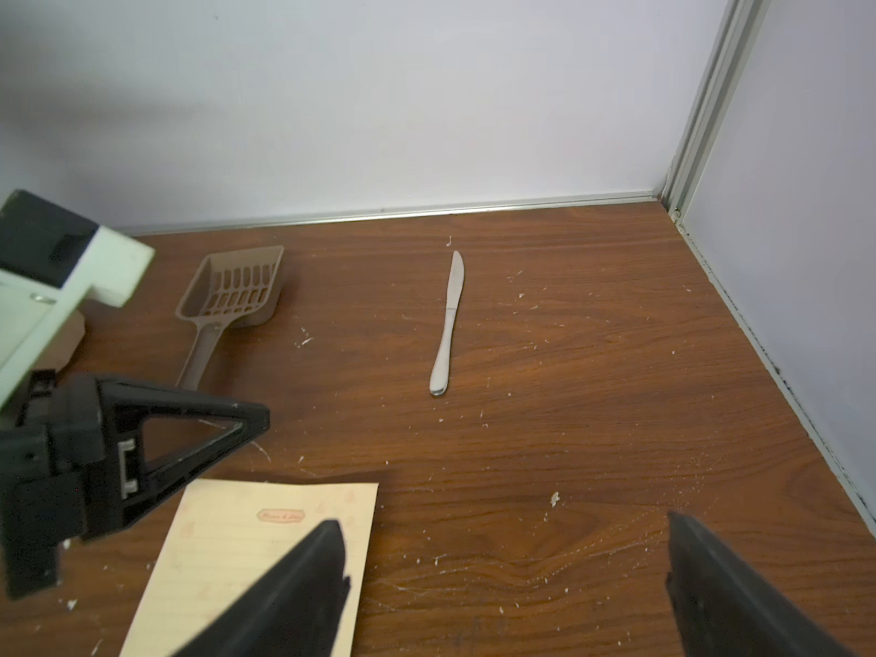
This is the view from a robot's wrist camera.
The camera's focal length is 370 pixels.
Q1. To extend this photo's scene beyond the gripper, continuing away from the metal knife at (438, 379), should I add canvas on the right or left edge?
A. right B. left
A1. A

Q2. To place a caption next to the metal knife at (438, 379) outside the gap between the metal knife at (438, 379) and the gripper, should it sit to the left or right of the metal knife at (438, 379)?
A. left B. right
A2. A

